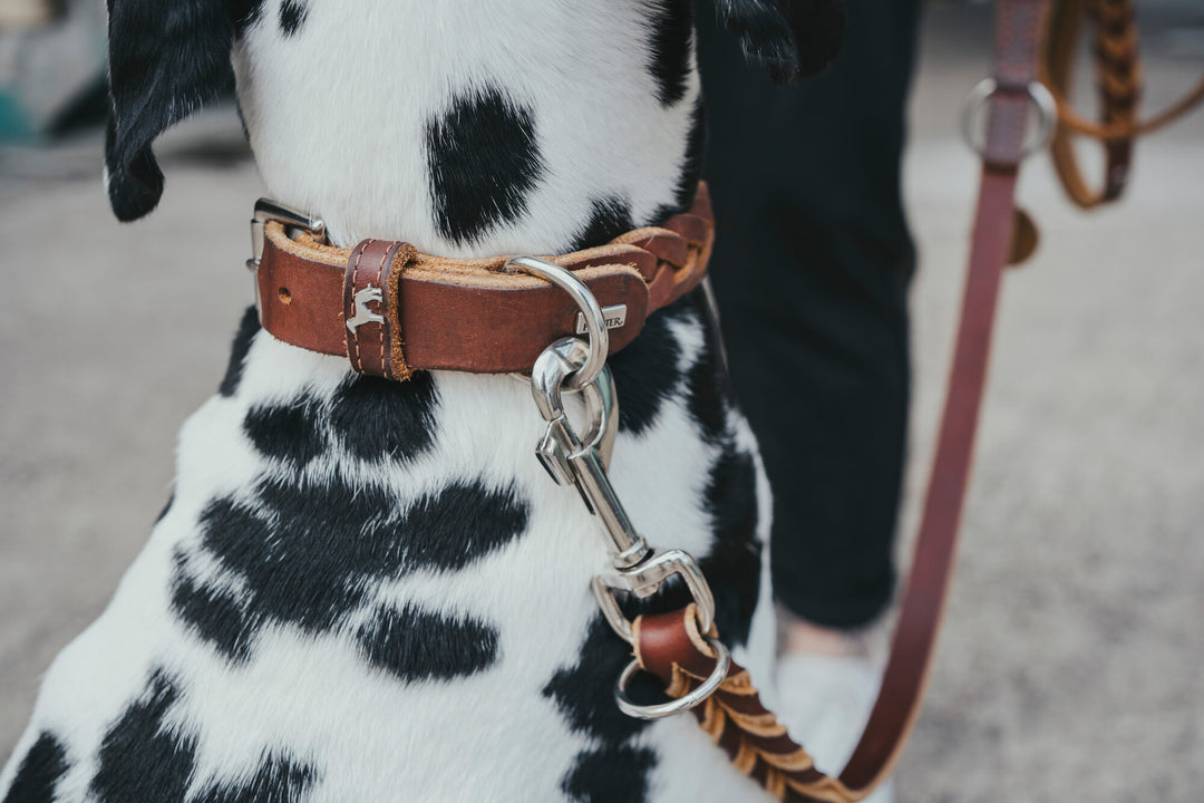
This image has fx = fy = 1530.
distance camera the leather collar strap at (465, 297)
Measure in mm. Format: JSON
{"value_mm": 483}
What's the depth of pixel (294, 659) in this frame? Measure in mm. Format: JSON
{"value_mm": 495}
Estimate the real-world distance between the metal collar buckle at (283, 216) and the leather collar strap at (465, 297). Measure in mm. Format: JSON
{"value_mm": 74}
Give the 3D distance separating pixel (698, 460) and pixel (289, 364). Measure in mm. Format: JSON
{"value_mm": 145}
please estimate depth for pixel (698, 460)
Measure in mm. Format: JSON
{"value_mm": 536}
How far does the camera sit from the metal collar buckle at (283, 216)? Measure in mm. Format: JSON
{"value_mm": 510}
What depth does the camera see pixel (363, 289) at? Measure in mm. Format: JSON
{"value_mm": 478}
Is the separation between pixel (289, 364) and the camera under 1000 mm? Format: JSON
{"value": true}
